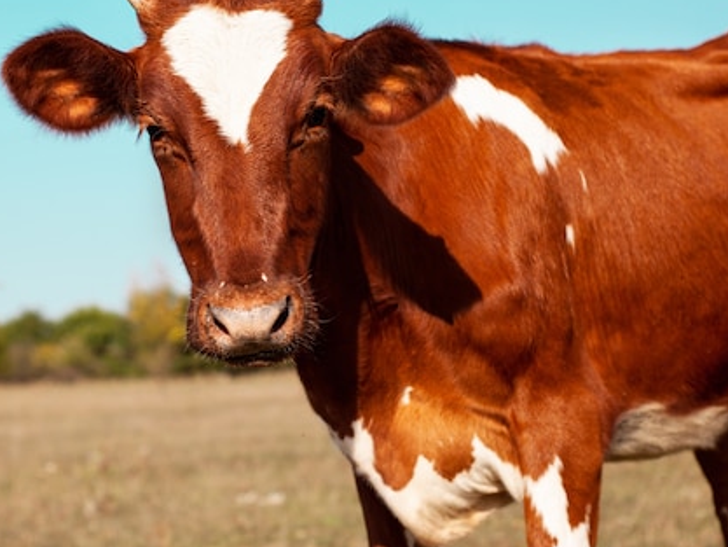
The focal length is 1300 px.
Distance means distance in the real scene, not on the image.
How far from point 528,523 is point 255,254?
1.50 metres

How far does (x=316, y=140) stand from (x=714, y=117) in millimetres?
2742

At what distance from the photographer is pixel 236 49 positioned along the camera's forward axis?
4.35 m

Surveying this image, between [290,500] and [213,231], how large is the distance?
11595 mm

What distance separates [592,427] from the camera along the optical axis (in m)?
4.86

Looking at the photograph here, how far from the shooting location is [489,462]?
4.93 m

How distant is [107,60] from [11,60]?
341 millimetres

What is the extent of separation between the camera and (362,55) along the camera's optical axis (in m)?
4.53

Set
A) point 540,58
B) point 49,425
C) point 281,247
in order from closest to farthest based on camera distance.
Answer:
1. point 281,247
2. point 540,58
3. point 49,425

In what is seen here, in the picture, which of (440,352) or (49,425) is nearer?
(440,352)

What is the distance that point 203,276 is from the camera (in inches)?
170

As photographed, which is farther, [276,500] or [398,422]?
[276,500]

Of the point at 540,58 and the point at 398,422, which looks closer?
the point at 398,422

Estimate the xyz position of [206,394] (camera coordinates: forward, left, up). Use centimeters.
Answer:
(4895, 590, -452)

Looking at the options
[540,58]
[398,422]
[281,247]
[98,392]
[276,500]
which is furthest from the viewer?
[98,392]

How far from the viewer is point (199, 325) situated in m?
4.12

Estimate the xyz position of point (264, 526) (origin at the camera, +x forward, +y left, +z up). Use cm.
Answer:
(1357, 104, -264)

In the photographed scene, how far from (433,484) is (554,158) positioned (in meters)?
1.42

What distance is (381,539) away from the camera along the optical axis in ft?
18.3

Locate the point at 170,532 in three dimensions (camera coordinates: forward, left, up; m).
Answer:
(13.59, 2.02, -2.70)

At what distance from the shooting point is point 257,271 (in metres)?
4.10

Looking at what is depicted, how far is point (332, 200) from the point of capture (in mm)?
4794

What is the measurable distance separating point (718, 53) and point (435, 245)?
2.77 meters
